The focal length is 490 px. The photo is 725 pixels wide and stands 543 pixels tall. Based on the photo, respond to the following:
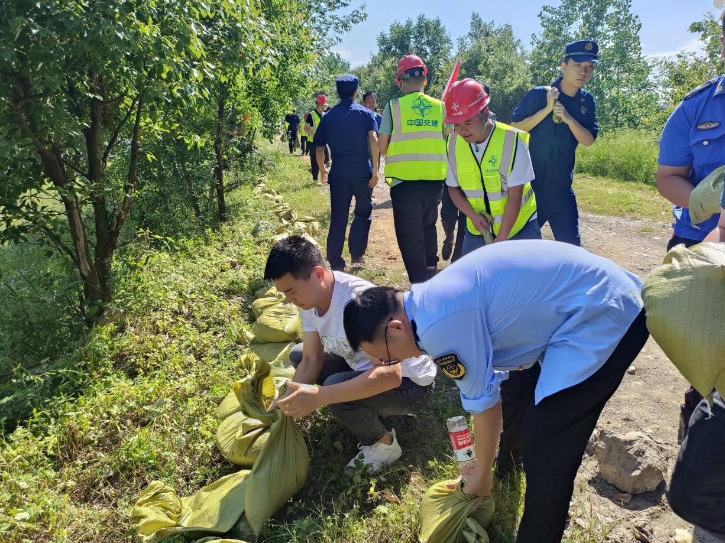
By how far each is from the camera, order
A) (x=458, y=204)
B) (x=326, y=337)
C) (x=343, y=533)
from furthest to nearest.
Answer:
(x=458, y=204) → (x=326, y=337) → (x=343, y=533)

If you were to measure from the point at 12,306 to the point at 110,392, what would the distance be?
1.66 meters

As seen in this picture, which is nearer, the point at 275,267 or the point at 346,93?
the point at 275,267

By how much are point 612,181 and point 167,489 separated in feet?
30.8

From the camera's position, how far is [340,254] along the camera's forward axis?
183 inches

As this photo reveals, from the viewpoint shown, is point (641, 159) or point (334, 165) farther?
point (641, 159)

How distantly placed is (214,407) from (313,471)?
759 millimetres

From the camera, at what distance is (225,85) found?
6008mm

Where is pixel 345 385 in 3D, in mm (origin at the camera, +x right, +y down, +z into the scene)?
(-70, 462, 1978)

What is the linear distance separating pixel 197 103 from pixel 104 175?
910mm

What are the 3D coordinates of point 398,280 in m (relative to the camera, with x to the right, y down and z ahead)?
(0.33, 0.08, 4.56)

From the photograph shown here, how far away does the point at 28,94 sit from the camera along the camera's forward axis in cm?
287

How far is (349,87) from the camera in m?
4.71

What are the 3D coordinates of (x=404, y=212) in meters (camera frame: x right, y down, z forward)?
(0.33, -0.47, 3.86)

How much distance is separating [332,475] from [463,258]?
1.32 metres

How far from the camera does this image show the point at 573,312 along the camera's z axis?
1.43 meters

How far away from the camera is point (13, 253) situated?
6.38 metres

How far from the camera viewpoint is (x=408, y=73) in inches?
151

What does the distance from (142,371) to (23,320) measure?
1.15 metres

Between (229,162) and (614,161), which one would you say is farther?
(614,161)

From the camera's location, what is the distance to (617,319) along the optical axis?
1.41 m

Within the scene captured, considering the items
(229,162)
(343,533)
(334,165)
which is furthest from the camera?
(229,162)

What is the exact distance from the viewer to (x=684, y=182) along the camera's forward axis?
2.03 meters
